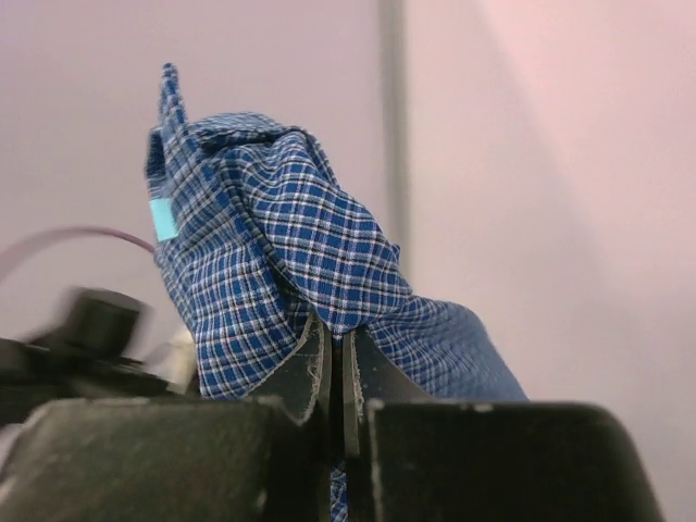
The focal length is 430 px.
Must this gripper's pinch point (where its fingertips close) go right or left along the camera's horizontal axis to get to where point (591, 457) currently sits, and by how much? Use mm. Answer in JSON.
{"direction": "right", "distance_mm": 20}

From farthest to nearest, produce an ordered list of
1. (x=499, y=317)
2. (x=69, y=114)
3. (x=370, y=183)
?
(x=370, y=183) > (x=499, y=317) > (x=69, y=114)

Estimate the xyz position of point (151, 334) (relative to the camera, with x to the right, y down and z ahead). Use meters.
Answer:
(-0.330, 0.123, 0.718)

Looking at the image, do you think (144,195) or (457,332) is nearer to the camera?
(457,332)

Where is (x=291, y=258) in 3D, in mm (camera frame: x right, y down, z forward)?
(-16, -1, 128)

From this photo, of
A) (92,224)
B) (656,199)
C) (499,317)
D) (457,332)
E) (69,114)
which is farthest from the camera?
(499,317)

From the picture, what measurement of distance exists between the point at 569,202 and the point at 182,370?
1.685ft

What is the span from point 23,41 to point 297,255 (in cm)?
59.8

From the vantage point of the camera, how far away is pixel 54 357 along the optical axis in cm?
37.7

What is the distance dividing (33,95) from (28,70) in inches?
1.13

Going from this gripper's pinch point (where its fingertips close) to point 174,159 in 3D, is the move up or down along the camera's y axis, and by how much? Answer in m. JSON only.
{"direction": "up", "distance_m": 0.054}

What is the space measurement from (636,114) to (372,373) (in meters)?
0.524

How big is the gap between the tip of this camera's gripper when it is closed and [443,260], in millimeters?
716

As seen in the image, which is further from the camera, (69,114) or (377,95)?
(377,95)

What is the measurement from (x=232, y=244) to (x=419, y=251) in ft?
2.584

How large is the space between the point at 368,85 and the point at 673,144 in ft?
1.628

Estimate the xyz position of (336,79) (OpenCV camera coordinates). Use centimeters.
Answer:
(-1.7, -31.9, 74.2)

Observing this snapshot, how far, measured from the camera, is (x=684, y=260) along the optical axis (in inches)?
17.81

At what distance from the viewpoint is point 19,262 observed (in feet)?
1.888

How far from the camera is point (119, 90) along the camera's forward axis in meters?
0.575

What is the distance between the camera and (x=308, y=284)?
12.6 centimetres

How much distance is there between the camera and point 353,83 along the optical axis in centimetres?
76.2

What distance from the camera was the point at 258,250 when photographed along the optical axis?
13.6cm

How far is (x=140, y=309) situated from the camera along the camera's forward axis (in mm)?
423

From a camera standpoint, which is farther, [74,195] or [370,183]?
[370,183]

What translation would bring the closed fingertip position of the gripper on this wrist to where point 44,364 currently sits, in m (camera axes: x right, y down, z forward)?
(-0.266, 0.070, 0.224)

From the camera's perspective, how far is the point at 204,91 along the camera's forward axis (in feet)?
2.082
